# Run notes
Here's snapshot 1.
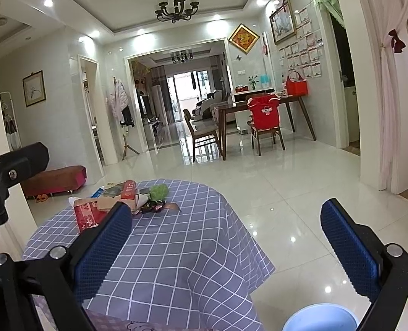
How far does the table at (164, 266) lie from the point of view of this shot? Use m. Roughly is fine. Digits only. 0.4
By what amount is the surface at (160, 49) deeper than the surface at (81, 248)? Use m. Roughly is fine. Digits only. 4.1
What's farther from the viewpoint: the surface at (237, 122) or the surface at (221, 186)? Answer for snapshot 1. surface at (237, 122)
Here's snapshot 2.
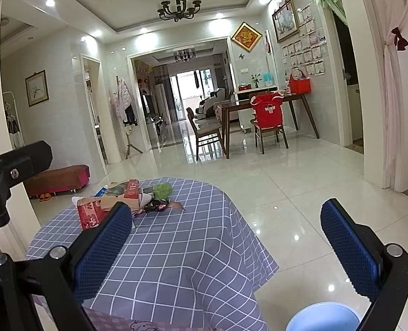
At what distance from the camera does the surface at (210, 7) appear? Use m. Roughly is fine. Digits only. 3.6
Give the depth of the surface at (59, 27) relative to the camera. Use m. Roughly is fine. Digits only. 2.6
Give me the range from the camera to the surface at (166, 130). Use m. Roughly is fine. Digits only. 5.0
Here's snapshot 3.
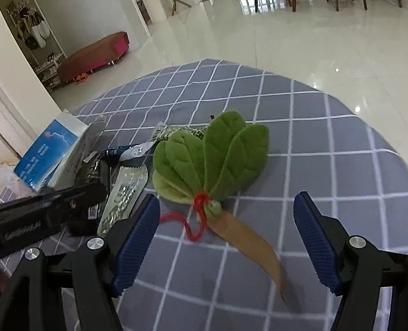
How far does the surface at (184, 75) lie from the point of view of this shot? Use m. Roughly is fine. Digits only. 0.3
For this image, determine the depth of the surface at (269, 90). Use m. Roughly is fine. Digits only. 0.2
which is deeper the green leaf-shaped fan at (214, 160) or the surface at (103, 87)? surface at (103, 87)
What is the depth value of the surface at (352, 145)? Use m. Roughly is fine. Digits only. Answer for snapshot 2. 2.5
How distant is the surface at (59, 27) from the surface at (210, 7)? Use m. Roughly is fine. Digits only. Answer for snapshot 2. 2.7
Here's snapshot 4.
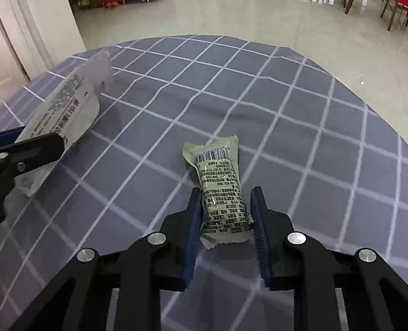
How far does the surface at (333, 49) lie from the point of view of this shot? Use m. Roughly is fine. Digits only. 1.3
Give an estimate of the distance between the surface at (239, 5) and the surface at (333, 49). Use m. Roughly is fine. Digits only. 1.1
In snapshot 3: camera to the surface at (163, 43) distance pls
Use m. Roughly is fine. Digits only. 2.5
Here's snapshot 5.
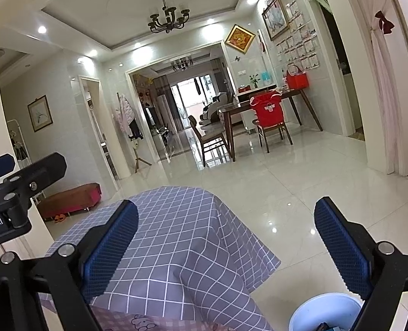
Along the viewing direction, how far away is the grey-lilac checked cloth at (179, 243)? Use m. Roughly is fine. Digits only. 0.4
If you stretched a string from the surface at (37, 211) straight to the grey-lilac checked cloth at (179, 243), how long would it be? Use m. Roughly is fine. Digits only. 2.0
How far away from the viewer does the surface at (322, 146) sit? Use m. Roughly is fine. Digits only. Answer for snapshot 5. 2.5
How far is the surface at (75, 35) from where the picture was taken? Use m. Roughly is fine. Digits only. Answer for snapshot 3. 2.5
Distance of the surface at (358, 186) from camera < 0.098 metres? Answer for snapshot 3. no
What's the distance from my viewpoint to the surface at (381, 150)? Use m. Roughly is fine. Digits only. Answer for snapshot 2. 1.4
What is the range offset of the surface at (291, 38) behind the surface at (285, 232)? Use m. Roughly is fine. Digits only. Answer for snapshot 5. 1.5
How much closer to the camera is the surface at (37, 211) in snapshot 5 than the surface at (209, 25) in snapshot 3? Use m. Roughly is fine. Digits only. 0.6
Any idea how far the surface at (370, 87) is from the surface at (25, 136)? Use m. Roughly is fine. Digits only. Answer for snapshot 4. 1.5
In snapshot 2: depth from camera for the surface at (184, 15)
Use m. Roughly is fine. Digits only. 2.8
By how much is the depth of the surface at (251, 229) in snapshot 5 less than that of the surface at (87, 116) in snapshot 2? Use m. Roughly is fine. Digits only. 1.6
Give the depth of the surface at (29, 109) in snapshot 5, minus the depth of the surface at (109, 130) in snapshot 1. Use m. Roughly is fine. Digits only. -1.1
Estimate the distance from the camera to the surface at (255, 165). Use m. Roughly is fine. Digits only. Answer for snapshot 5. 2.8
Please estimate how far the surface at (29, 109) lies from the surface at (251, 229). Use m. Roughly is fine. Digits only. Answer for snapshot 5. 3.7
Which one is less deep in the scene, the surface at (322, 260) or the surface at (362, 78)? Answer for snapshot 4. surface at (322, 260)
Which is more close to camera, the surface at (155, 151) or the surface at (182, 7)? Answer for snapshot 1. surface at (182, 7)
